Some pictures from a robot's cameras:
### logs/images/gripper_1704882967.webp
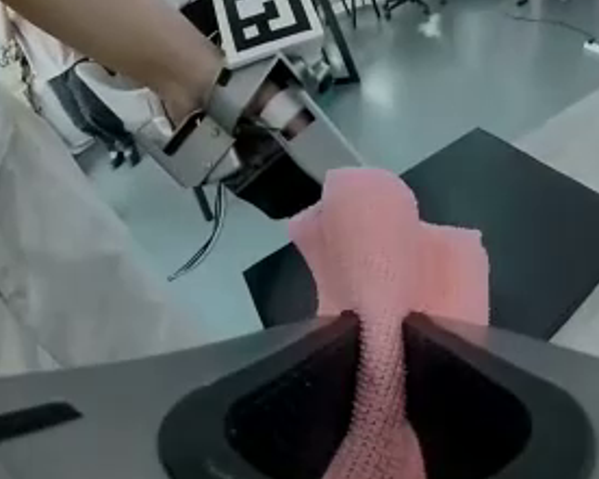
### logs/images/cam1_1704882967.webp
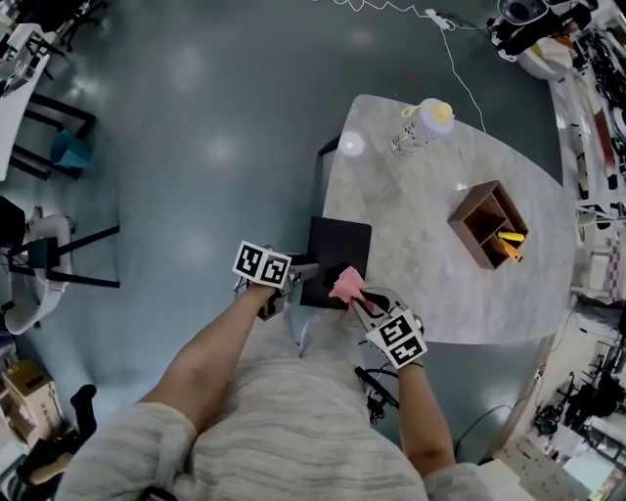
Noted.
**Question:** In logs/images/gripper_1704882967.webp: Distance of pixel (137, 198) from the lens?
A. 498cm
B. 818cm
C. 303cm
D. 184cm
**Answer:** D.

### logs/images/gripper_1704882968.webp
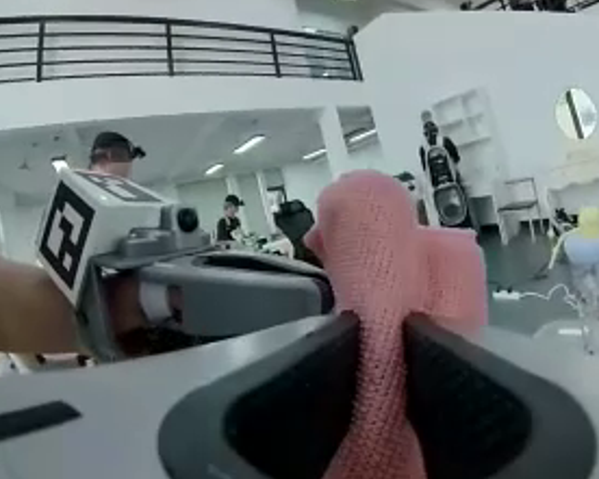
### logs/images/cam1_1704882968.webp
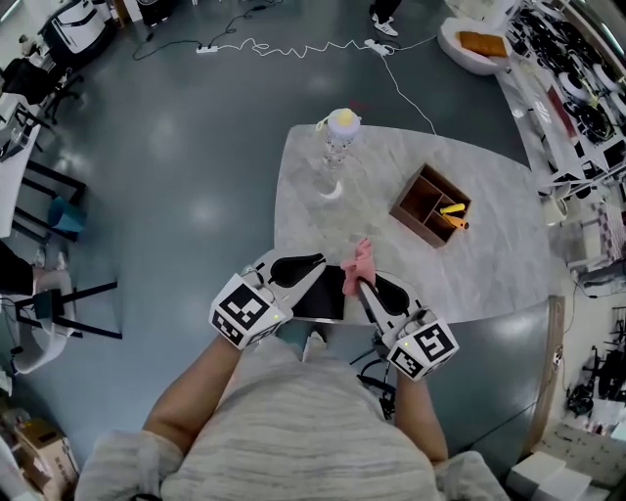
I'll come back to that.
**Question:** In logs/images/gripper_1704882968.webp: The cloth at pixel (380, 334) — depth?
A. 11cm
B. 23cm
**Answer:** A.

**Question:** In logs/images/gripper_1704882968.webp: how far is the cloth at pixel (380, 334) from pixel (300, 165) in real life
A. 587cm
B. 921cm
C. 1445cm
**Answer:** A.

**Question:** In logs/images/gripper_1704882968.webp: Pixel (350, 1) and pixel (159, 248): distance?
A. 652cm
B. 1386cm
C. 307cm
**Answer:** A.

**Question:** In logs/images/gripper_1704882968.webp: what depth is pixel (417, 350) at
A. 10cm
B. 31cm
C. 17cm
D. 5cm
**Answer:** A.

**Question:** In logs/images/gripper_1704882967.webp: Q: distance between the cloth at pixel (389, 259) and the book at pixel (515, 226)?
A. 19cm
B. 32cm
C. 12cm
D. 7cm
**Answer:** C.

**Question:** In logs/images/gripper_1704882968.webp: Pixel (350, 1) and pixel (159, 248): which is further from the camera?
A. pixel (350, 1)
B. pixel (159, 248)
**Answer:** A.

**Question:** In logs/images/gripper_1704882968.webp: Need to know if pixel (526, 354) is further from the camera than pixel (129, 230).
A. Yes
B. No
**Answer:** B.

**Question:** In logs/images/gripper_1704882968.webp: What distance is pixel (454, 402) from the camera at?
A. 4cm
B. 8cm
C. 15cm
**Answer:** B.

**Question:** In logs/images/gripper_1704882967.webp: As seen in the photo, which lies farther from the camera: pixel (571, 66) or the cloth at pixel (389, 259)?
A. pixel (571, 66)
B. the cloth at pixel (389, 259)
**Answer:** A.

